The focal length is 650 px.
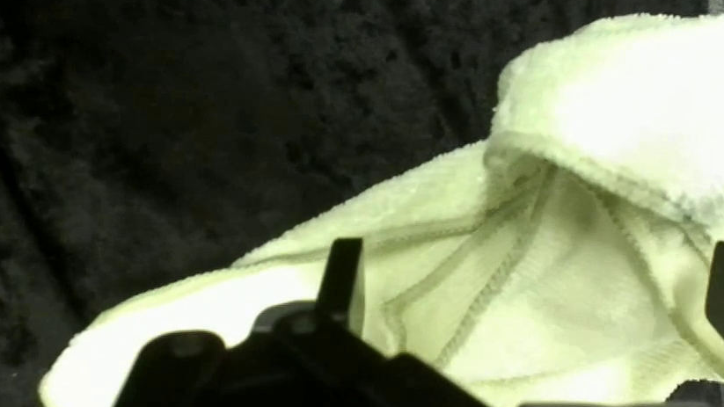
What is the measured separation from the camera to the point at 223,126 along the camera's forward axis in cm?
22.3

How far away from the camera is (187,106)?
0.221 meters

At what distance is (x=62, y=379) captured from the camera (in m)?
0.215

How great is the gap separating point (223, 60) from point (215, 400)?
0.142 metres

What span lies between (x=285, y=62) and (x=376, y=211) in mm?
60

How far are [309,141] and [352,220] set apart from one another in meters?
0.033

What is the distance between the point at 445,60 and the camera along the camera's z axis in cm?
22.8

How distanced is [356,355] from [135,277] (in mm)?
142

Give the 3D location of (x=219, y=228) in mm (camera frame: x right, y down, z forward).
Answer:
(-48, 8, 227)

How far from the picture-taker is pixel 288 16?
0.725 ft

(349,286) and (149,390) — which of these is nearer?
(149,390)

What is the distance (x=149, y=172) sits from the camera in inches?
8.76

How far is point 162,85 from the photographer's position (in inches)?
8.63

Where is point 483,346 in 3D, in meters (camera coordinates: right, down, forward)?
(0.038, 0.045, 0.203)

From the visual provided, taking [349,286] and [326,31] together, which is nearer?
[349,286]

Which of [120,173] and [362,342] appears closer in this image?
[362,342]

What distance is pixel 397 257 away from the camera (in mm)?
219
